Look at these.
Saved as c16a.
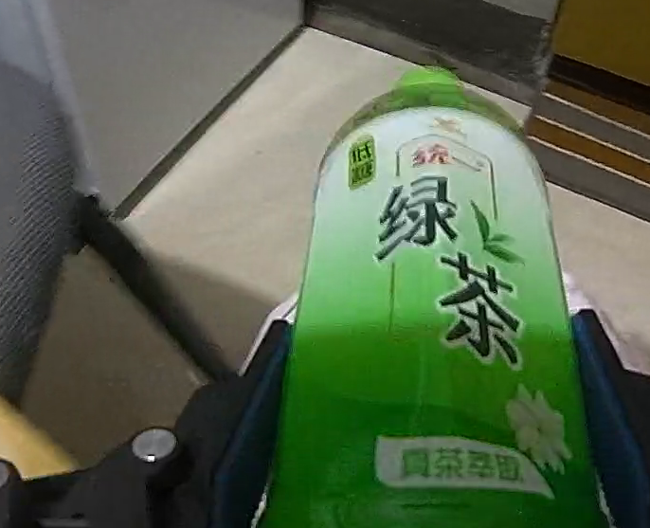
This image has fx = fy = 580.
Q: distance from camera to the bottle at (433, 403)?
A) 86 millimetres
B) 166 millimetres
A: A
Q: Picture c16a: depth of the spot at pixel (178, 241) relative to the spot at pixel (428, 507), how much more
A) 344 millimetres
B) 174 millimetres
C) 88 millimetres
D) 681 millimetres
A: D
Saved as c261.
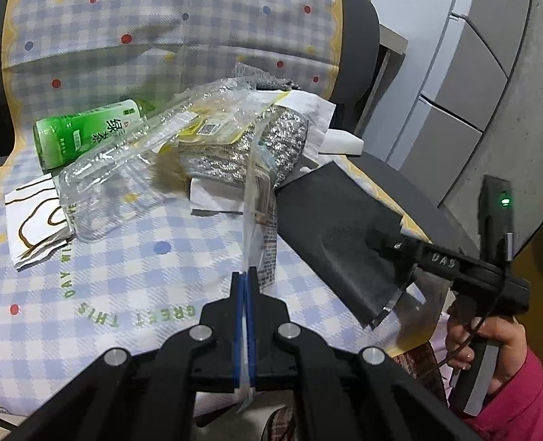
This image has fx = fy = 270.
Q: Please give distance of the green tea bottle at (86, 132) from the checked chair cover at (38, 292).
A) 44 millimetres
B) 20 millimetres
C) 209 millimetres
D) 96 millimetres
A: C
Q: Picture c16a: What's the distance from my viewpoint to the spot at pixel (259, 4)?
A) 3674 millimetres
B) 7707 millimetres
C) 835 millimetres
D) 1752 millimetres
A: C
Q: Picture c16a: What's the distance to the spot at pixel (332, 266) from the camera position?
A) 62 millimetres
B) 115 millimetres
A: B
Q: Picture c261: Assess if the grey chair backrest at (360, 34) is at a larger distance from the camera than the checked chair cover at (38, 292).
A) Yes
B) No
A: A
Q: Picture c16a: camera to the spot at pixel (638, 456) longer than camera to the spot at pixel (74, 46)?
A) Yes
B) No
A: B
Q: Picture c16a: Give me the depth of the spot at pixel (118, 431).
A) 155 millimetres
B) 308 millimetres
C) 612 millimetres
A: C
